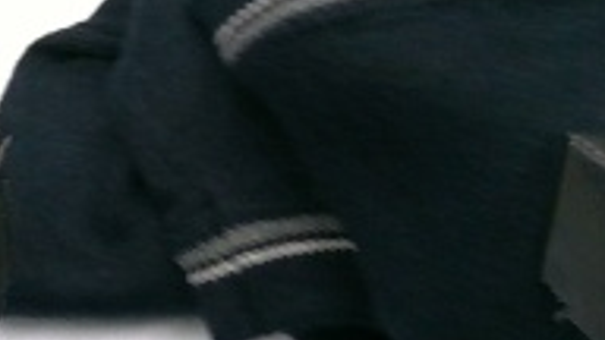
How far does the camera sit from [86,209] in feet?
0.512

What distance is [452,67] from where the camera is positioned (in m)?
0.112

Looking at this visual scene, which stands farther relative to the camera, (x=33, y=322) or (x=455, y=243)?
(x=33, y=322)

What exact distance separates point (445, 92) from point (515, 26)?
0.017m

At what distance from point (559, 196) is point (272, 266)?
0.056m

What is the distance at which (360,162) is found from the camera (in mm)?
120

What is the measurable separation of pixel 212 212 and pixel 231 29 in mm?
37

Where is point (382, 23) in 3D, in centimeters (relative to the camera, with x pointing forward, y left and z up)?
(11.7, -1.3, 2.5)

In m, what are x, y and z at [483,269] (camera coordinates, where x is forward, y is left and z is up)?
(0.111, -0.028, -0.016)

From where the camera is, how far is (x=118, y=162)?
157mm

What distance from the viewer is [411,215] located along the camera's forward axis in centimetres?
11.7

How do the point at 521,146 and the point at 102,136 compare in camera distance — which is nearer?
the point at 521,146

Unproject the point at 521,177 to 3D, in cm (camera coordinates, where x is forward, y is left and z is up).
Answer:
(10.9, -3.3, -0.1)

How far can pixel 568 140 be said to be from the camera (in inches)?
4.29

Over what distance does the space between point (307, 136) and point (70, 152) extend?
66 millimetres

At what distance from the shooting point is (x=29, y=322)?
16.0 centimetres

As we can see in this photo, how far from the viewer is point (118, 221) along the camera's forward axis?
0.154 m

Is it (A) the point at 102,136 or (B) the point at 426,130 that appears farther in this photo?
(A) the point at 102,136

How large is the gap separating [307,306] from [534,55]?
0.062 m

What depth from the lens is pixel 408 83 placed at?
0.113 metres

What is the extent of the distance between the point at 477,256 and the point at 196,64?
73 millimetres
